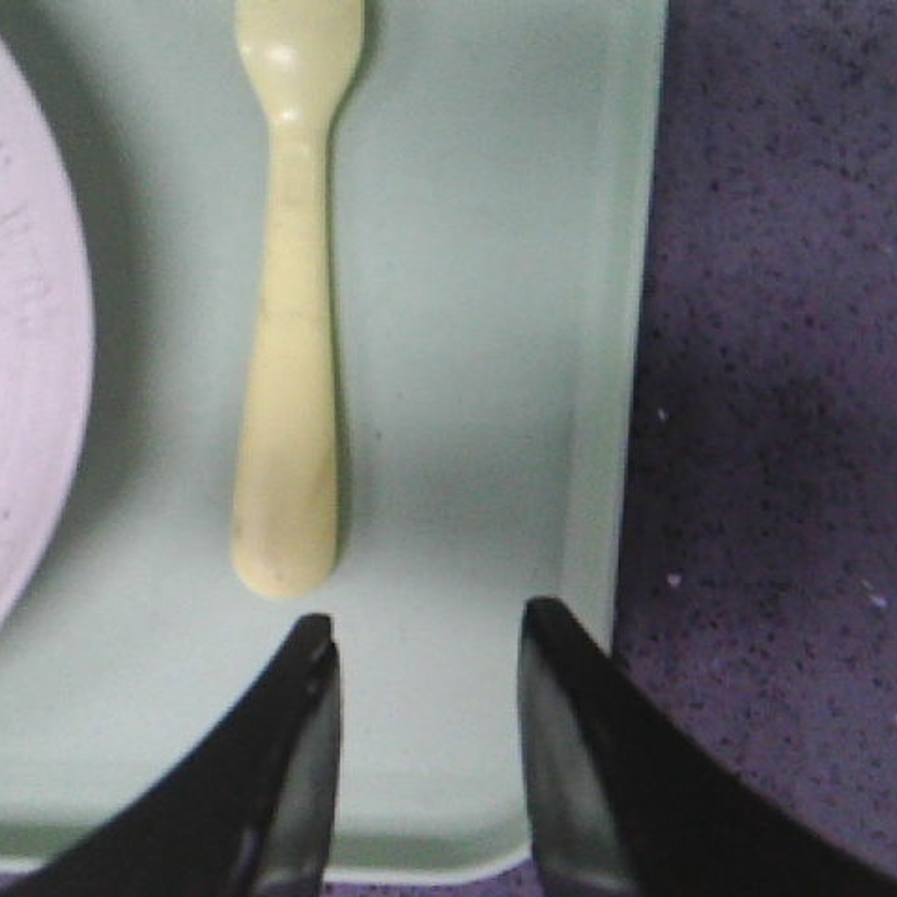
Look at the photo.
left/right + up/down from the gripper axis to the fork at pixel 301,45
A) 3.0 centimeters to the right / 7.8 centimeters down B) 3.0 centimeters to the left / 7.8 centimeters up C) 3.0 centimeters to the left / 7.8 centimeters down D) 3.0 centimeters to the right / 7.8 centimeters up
B)
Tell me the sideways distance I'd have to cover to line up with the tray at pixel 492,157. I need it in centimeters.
1.1 centimeters to the right.
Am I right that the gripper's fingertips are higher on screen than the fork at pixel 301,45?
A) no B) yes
A)
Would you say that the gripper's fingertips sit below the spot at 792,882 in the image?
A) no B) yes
A)
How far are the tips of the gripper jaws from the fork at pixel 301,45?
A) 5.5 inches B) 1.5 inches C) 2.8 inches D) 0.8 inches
A)
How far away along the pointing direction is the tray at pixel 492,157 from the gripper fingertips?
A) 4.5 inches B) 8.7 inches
A)
